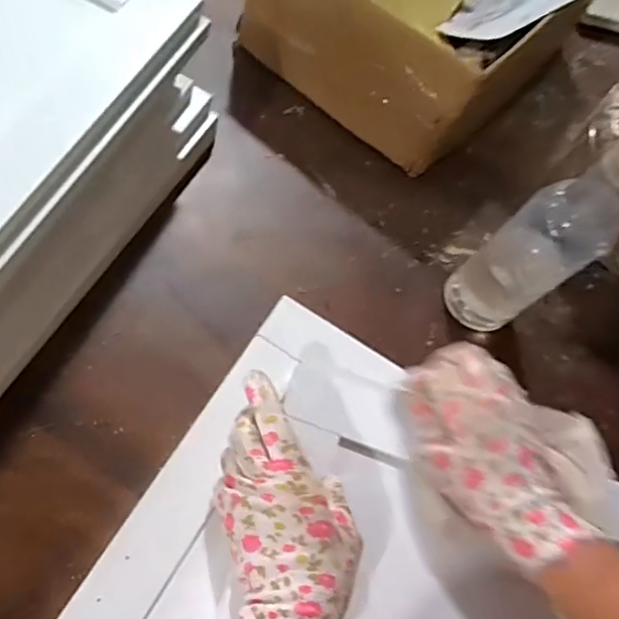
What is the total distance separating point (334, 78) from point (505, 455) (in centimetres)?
39.3

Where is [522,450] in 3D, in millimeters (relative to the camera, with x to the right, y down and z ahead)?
(132, 93, 402)

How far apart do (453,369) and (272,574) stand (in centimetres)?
18.7

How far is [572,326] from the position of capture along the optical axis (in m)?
0.60

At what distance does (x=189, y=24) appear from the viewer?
456mm

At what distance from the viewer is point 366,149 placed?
622mm

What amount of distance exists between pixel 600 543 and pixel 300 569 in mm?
184

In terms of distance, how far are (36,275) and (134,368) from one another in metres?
0.11

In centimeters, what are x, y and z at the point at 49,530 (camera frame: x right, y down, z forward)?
(-19.0, 16.2, 38.4)

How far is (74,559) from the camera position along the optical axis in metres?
0.38

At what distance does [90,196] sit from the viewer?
452 millimetres

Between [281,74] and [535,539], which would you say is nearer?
[535,539]

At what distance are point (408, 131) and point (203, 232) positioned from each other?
21.5 cm

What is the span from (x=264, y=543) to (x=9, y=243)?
246 millimetres

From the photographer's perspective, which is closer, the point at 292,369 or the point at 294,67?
the point at 292,369

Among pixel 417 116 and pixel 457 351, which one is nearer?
pixel 457 351

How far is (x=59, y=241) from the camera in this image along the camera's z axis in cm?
43.2

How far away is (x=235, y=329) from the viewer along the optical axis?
499 mm

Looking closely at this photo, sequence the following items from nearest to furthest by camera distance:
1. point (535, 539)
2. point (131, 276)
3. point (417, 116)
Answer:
point (535, 539), point (131, 276), point (417, 116)

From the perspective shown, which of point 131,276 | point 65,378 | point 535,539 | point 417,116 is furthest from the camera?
point 417,116

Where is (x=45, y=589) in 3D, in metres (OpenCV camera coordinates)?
(-0.187, 0.198, 0.367)

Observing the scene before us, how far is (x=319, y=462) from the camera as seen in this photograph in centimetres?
42.5

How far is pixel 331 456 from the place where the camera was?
1.400 ft
